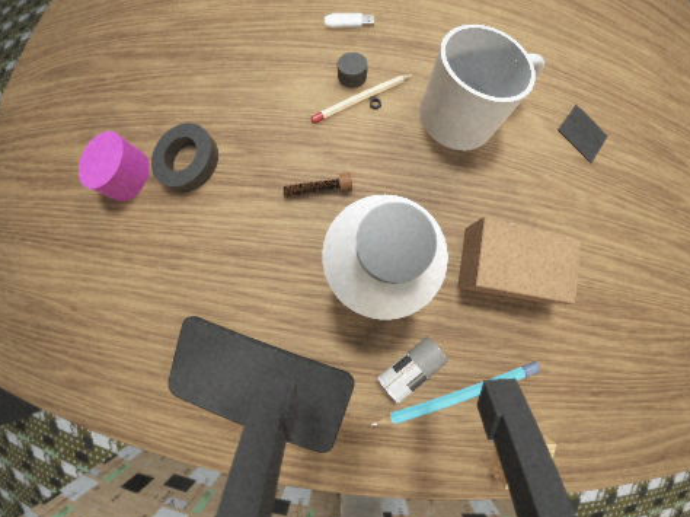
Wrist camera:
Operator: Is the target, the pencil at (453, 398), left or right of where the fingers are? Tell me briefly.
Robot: Looks like right.
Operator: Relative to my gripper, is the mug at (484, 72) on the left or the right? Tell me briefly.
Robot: From what I can see, right.
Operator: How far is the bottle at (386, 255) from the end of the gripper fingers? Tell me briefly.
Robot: roughly 5.0 centimeters
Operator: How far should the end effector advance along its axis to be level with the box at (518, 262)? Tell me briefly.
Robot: The box at (518, 262) is 12.6 centimeters ahead.
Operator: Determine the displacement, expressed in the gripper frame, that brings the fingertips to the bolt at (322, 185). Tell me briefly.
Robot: 4.3 centimeters to the left, 4.1 centimeters up and 18.3 centimeters forward in the hand's frame.
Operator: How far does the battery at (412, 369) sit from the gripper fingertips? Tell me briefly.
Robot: 13.3 centimeters in a straight line.
